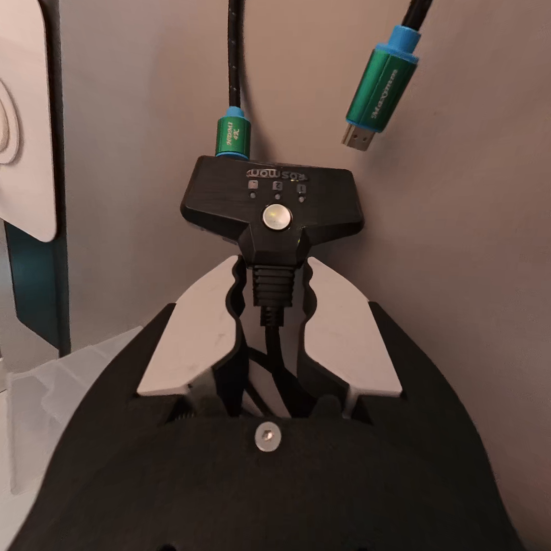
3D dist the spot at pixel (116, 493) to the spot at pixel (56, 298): 36.7 cm
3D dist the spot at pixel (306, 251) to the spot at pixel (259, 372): 14.0 cm
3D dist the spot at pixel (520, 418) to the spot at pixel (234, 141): 25.2 cm
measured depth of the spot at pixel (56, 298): 30.3 cm
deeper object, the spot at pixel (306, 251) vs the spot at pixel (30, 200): the spot at pixel (30, 200)
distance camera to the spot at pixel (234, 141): 13.8 cm
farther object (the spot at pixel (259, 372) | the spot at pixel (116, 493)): the spot at pixel (259, 372)
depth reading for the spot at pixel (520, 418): 14.9 cm
